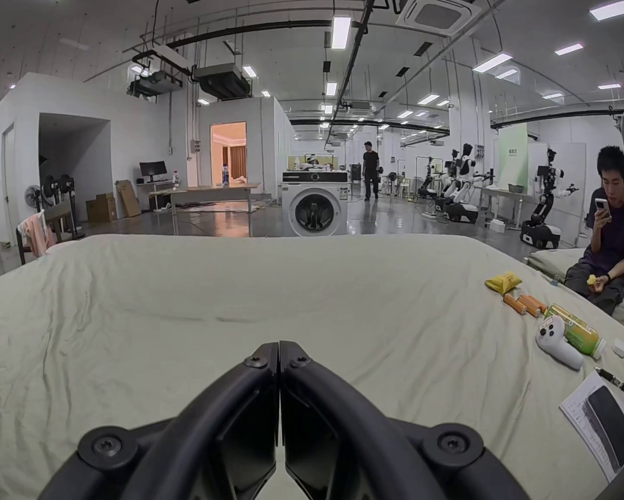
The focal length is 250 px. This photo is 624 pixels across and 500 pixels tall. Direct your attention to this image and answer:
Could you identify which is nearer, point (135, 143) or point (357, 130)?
point (135, 143)

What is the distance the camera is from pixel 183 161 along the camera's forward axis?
5.82 meters

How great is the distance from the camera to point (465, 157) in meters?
4.03

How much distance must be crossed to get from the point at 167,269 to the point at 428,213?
5.43 meters

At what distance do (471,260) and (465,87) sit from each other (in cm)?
736.8

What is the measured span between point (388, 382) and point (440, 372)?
0.09 m

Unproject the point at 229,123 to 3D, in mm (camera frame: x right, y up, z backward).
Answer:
(-2333, 3677, -6222)

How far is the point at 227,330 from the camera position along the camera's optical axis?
410 millimetres

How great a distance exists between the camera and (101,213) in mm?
4037

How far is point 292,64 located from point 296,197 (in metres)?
8.23

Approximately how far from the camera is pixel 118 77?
451.1 cm

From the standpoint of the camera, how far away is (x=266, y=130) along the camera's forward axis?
6.32 metres

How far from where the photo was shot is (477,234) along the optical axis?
3507 mm

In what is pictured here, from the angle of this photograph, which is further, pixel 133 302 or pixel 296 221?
pixel 296 221

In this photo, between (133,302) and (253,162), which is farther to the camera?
(253,162)

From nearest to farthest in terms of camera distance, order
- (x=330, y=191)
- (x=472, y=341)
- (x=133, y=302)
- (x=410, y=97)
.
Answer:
(x=472, y=341) < (x=133, y=302) < (x=330, y=191) < (x=410, y=97)

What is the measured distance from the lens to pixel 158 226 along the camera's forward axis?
3.76 meters

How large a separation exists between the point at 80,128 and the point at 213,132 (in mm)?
3919

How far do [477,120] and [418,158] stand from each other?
2.43 metres

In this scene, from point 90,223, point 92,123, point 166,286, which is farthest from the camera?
point 90,223

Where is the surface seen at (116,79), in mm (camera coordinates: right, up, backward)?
(-5774, 5156, -4513)

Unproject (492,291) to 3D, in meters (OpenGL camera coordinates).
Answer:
(0.484, -0.113, -0.540)

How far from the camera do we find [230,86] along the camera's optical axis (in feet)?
16.58
